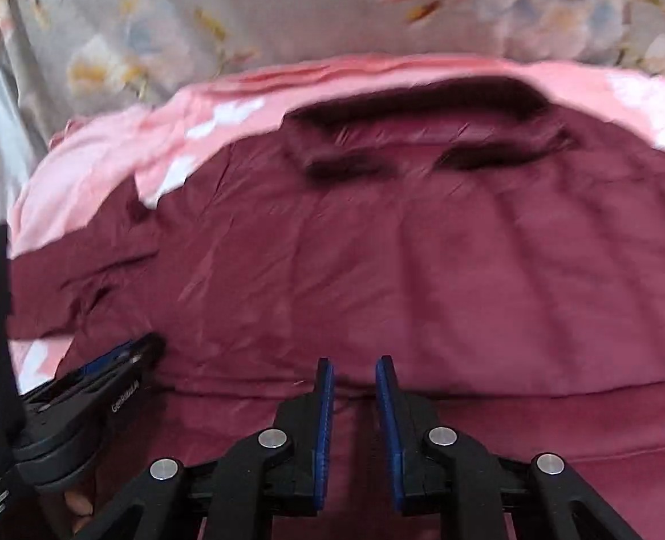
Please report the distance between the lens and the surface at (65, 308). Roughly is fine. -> 10 inches
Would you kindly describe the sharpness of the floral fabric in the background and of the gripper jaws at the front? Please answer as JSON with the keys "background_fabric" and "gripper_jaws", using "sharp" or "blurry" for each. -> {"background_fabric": "blurry", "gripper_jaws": "sharp"}
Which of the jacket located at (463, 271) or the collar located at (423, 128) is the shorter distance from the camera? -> the jacket
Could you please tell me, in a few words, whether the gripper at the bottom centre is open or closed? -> Slightly open
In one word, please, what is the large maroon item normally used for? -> Wearing
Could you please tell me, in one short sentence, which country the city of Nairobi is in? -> Nairobi is in Kenya.
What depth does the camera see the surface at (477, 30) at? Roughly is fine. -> 13 inches
